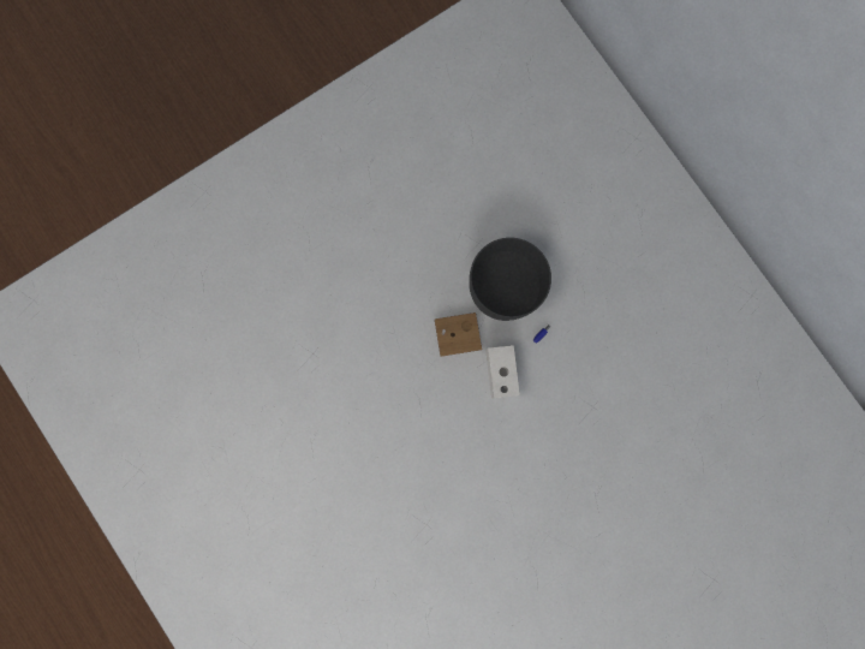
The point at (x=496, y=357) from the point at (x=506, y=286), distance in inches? 5 in
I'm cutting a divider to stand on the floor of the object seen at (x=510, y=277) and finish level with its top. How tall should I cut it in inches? 3 in
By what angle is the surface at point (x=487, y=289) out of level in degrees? 0 degrees
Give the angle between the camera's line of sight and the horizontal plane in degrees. 83 degrees
